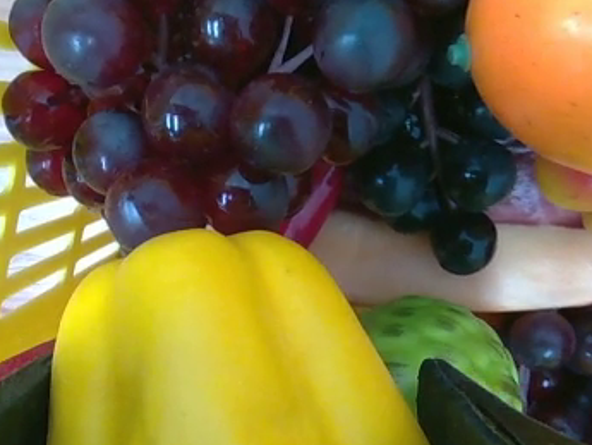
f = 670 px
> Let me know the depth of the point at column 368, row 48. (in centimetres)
Approximately 13.0 cm.
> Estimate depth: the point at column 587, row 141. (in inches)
The point at column 587, row 141 sits about 5.0 in away.
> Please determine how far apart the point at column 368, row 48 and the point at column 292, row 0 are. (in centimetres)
Close to 1.9 cm.
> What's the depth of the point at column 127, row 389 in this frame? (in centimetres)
Somewhere near 10.4 cm.
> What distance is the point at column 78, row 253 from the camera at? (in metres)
0.225 m.
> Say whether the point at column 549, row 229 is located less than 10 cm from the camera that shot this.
No
